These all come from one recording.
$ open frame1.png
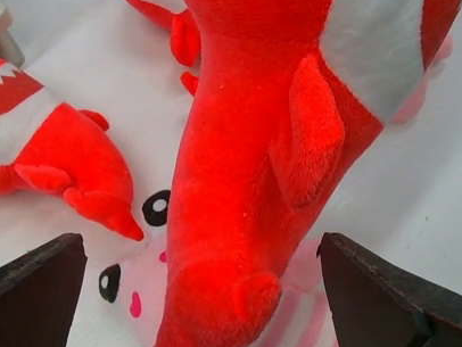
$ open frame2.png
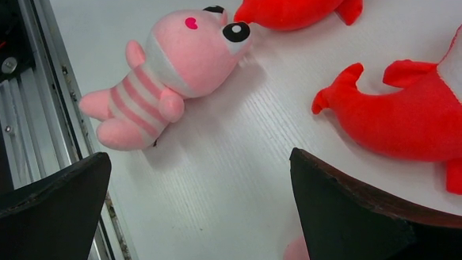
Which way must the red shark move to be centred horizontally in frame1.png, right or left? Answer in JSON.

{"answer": "left"}

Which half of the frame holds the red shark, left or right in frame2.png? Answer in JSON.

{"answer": "right"}

